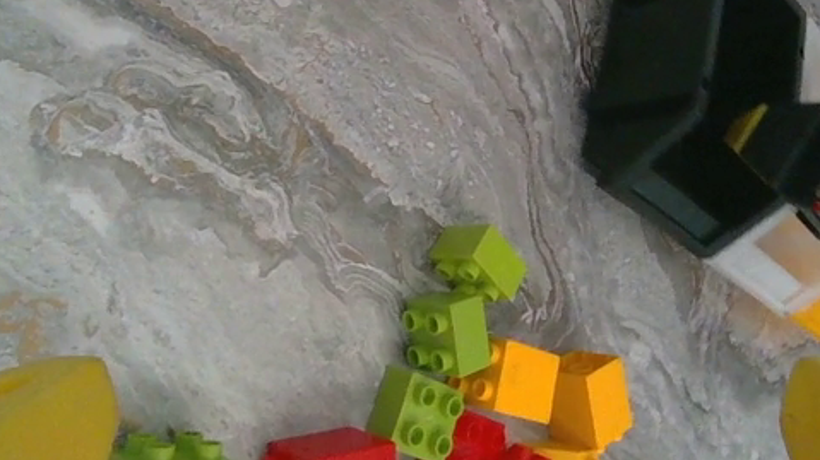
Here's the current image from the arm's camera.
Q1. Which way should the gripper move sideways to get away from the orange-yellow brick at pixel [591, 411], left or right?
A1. left

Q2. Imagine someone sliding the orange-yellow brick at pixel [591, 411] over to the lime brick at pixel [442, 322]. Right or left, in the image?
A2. left

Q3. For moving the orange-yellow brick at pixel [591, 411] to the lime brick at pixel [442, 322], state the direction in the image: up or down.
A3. up

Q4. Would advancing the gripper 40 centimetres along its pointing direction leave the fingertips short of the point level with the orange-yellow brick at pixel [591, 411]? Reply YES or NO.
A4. NO

